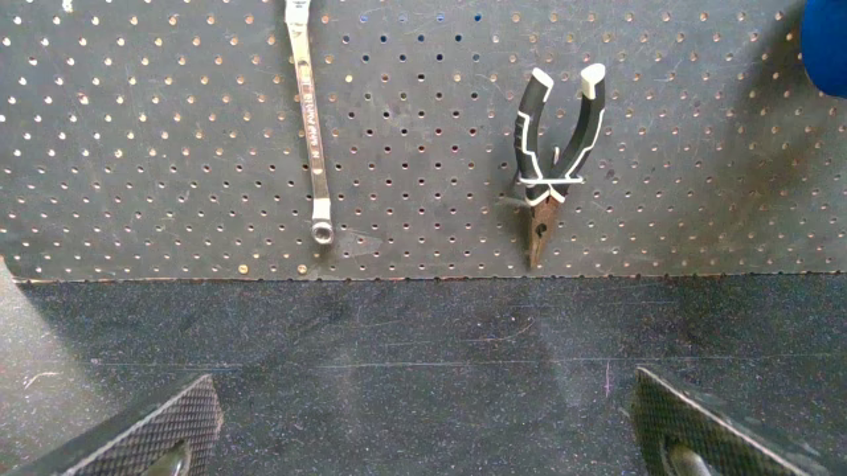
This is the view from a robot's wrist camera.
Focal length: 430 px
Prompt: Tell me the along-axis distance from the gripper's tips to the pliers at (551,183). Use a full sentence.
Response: Only counting the approach direction, the pliers at (551,183) is forward of the fingertip plane by 0.223 m.

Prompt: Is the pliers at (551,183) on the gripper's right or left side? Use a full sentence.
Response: To grasp the pliers at (551,183), the jaws have to slide right.

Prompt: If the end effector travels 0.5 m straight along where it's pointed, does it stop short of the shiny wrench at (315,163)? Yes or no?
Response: no

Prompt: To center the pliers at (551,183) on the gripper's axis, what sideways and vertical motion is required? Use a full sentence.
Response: Aligning the claw with the pliers at (551,183) in the tool frame takes 0.082 m to the right and 0.025 m down.

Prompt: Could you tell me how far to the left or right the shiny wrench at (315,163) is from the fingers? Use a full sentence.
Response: The arm's lateral step to align the jaws with the shiny wrench at (315,163) is 0.091 m to the left.

